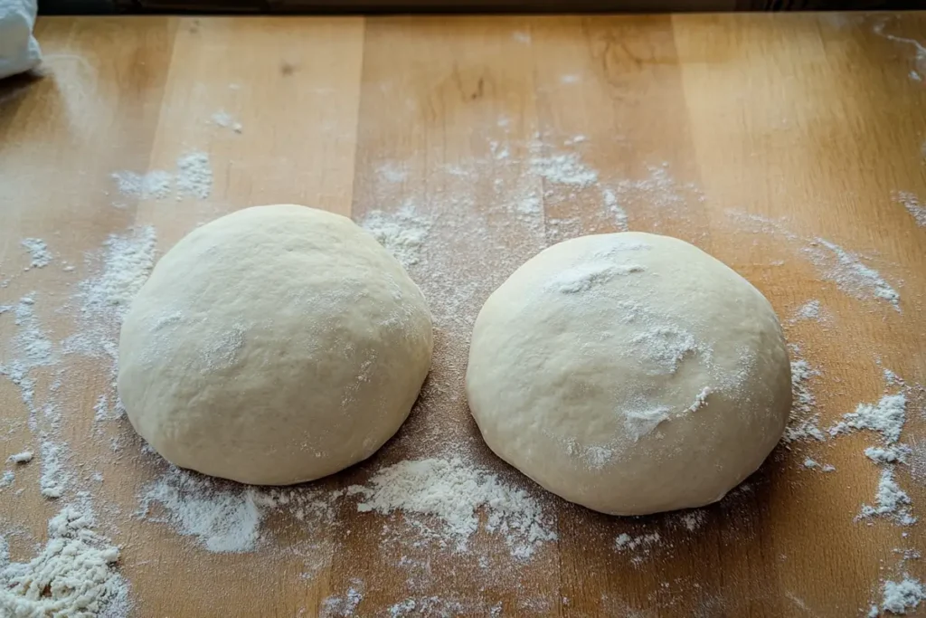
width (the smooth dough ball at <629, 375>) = 0.195 metres.
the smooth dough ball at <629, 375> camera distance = 0.699 metres.
